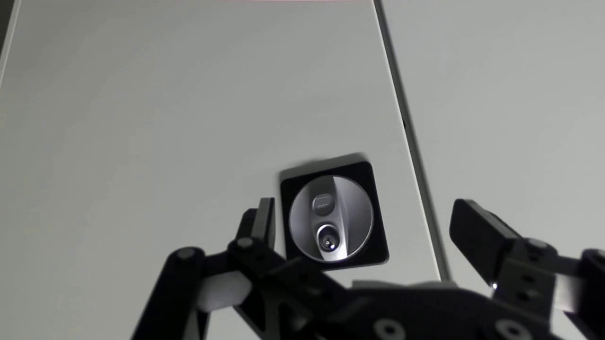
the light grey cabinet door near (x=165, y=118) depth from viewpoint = 38.5 cm
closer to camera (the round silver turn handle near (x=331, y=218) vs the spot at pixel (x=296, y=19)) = the round silver turn handle near (x=331, y=218)
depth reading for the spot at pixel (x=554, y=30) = 26.1 cm
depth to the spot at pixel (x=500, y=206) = 24.2 cm
